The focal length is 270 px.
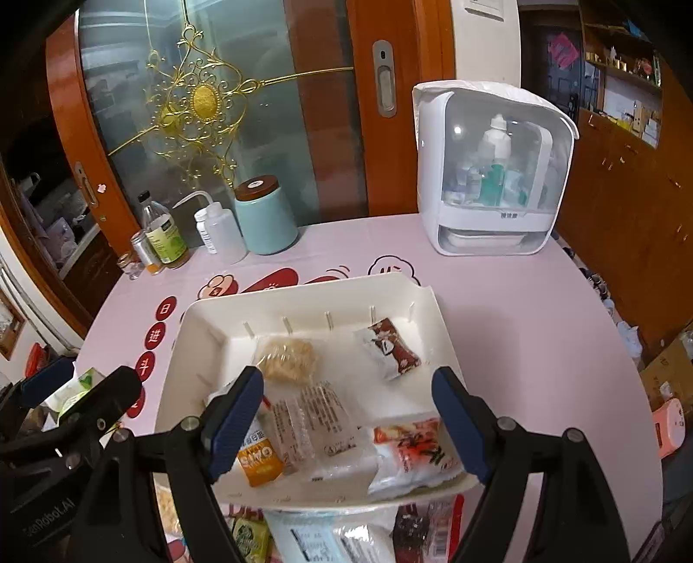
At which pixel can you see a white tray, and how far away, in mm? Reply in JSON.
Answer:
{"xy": [190, 328], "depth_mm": 306}

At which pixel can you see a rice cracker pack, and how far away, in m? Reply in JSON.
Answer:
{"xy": [286, 360], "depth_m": 0.310}

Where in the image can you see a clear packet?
[315,425]

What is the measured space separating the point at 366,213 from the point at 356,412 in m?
0.452

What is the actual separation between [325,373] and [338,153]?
0.429m

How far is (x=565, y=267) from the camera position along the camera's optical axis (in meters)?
0.399

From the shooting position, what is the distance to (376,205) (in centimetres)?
57.0

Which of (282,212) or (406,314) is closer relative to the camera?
(406,314)

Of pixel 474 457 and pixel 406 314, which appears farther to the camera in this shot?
pixel 406 314

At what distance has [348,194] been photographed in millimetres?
563

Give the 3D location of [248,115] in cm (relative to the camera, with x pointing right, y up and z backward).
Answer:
(-19.4, 35.9, -40.5)

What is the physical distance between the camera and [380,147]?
466 mm

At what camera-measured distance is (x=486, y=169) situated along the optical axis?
0.337 m

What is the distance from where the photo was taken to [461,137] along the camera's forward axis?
0.301 meters

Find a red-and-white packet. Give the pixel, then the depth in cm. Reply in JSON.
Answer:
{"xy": [412, 451], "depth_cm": 19.3}

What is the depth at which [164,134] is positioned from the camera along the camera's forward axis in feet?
1.285

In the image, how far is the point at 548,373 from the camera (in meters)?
0.276

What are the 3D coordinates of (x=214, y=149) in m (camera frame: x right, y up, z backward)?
(-0.279, 0.313, -0.442)

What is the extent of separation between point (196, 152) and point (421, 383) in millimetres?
609

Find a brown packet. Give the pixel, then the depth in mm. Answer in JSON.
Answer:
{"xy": [389, 346], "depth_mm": 323}

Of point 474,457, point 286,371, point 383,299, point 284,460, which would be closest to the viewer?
point 474,457

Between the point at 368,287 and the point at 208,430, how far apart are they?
0.267 metres
